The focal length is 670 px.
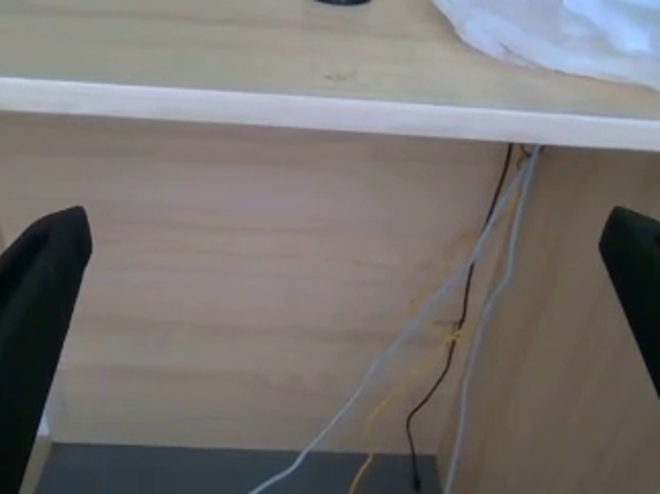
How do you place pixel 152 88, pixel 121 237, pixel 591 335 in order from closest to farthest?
pixel 152 88 < pixel 591 335 < pixel 121 237

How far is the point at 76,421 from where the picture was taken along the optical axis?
4.049ft

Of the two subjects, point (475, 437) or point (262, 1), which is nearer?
point (262, 1)

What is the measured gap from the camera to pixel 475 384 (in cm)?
108.2

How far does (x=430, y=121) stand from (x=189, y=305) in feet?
2.539

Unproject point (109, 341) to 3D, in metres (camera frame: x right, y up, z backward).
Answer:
(-0.369, -0.160, -1.105)

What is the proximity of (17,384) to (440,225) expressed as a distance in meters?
0.904

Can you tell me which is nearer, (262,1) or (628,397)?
(262,1)

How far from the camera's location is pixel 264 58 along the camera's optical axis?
0.390 m

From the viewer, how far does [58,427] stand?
1242 mm

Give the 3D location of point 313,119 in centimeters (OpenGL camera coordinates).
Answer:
(-0.8, 6.6, -34.8)

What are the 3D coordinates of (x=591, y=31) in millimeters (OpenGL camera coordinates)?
(135, 110, -348)

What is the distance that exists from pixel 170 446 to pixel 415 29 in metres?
1.023

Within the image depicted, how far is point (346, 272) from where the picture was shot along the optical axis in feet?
3.360

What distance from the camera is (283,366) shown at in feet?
3.766

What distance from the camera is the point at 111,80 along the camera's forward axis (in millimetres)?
337

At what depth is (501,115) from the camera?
0.354 meters

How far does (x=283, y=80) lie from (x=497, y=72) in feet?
0.439

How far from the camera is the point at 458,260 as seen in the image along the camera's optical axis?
1.012 metres

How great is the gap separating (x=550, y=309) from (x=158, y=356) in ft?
2.122

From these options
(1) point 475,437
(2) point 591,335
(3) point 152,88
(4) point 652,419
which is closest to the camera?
(3) point 152,88

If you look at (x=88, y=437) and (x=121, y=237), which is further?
(x=88, y=437)

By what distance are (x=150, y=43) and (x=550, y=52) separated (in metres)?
0.235
